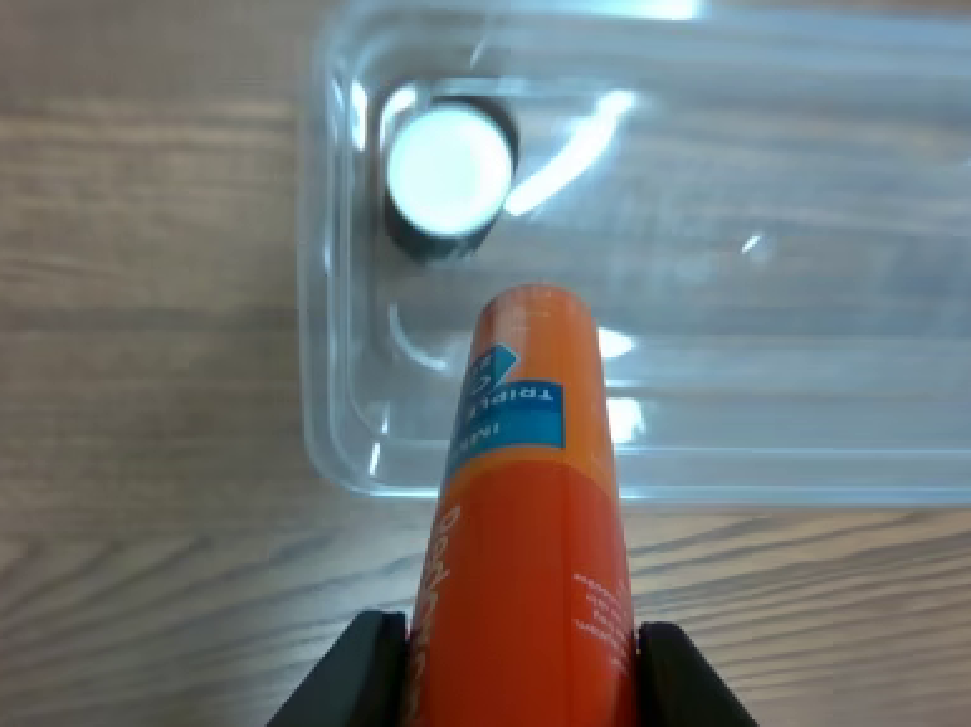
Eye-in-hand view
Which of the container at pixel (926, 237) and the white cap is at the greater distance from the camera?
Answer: the container
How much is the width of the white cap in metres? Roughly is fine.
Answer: 0.03 metres
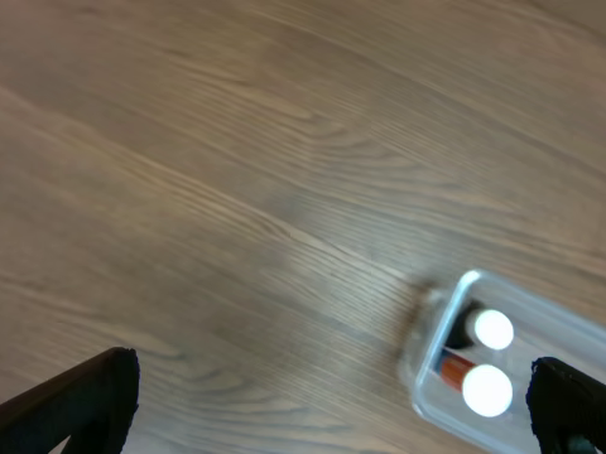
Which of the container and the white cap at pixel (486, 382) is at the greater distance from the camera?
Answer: the container
